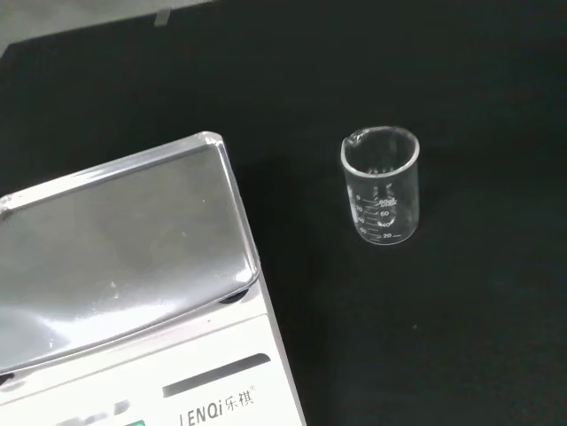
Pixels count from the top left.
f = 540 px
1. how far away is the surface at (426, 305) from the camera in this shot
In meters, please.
0.370 m
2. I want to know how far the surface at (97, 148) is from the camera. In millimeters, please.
572 mm
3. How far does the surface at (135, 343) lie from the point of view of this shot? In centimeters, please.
32.3 cm
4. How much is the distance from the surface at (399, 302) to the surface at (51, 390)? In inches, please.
8.9 in
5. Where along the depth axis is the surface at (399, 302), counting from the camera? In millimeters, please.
376 mm
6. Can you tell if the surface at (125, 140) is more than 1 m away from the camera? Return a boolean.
false
